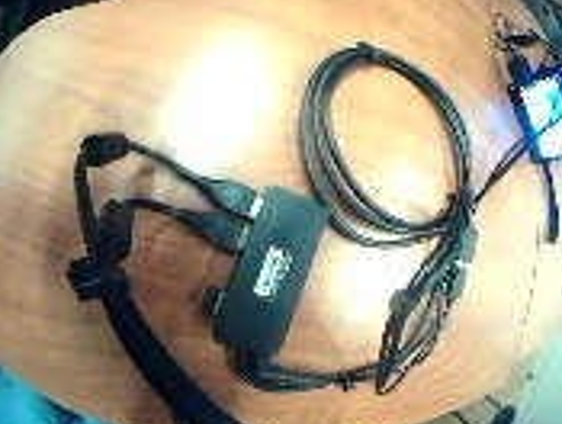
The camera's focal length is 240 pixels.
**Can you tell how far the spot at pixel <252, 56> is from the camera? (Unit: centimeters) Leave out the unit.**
14.7

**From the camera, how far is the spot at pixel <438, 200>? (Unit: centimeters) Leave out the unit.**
18.4

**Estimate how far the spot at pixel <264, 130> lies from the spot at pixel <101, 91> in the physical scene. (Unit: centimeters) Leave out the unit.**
11.0

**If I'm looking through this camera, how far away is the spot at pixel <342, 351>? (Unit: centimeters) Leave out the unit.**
15.9

